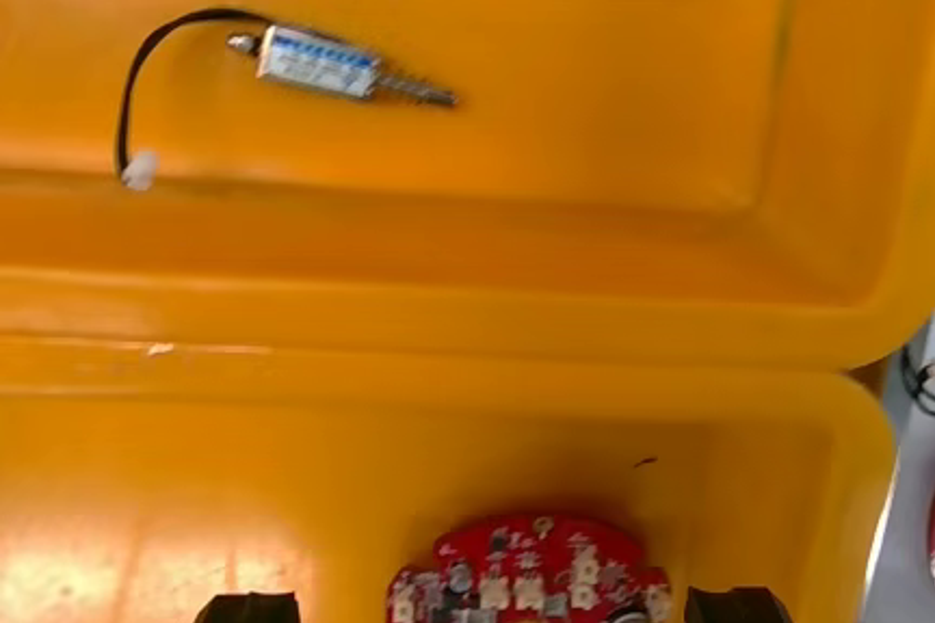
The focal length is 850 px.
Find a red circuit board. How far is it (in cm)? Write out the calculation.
Pixel: (572, 580)
Endpoints: (386, 614), (667, 614)
Apparent span = 667 - 386 = 281 px
Real span: about 8.9 cm
Distance = focal length * real span / apparent span = 850 * 8.9 / 281 = 26.9 cm
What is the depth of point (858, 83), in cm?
20.7
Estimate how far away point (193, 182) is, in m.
0.23
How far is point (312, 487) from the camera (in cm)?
26.2
